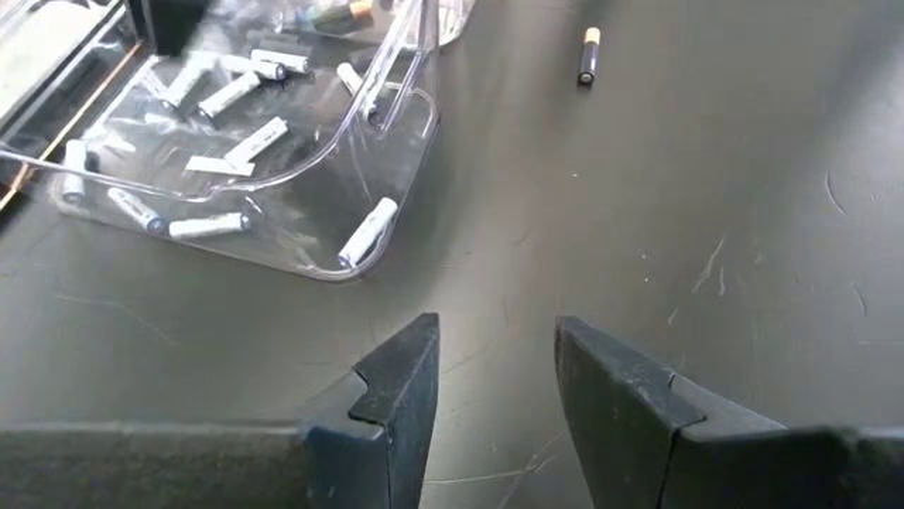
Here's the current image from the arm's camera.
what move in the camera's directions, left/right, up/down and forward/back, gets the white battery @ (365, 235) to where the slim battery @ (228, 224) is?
8.1 centimeters to the left; 0.7 centimeters up; 0.7 centimeters forward
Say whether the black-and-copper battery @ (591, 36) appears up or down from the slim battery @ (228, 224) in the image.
up
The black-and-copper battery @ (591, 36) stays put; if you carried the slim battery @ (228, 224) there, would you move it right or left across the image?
right
